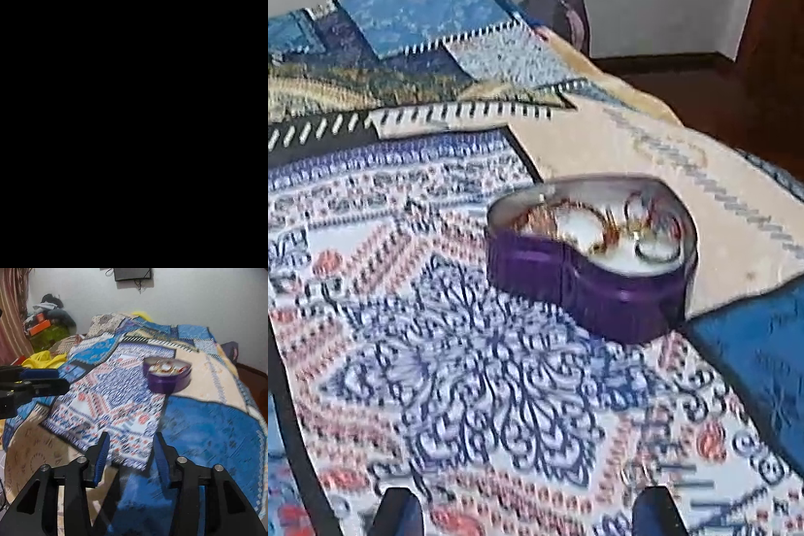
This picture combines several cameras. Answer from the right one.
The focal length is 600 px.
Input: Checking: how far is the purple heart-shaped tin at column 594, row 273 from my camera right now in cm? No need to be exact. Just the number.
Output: 24
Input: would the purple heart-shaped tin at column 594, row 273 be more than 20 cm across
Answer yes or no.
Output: no
